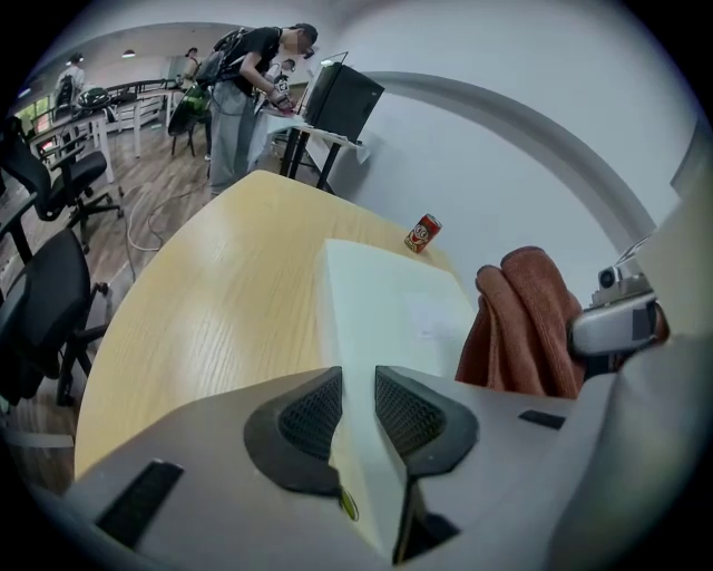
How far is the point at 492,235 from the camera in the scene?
715 millimetres

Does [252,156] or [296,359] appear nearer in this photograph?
[296,359]

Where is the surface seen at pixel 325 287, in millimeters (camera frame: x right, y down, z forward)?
(-32, 2, 162)

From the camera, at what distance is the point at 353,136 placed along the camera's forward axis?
105.0 centimetres

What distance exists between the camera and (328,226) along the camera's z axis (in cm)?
30.0

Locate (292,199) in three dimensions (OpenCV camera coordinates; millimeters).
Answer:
(-133, -172, 305)

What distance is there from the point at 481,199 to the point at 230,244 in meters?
1.080

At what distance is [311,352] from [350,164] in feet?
6.600

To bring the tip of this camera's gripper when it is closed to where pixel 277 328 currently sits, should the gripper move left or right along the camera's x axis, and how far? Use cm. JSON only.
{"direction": "left", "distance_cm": 8.8}

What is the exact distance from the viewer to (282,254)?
0.214 meters

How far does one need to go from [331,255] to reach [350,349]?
0.094 metres

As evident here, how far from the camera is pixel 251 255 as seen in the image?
19.0cm

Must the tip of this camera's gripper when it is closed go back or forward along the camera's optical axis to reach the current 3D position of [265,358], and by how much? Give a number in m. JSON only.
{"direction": "forward", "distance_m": 0.024}

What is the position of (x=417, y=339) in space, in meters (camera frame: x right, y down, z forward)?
(0.056, 0.052, 0.151)

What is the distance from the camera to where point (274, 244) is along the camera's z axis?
0.715 ft

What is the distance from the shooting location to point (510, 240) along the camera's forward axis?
64.7 centimetres

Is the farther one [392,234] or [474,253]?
[474,253]

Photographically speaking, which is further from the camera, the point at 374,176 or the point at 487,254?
the point at 374,176

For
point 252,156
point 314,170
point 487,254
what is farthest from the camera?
point 314,170

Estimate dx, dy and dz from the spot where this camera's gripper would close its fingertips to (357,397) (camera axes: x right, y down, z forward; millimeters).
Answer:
(-9, 30, 1)

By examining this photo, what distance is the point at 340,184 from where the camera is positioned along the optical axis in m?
1.788

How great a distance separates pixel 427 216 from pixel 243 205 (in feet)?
1.213

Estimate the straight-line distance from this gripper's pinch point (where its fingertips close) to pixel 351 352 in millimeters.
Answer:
16

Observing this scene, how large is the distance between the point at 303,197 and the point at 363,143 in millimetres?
1686

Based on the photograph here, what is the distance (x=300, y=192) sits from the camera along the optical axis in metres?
0.334

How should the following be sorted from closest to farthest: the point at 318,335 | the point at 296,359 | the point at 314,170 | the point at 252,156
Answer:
the point at 296,359
the point at 318,335
the point at 252,156
the point at 314,170

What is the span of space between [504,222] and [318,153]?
2816mm
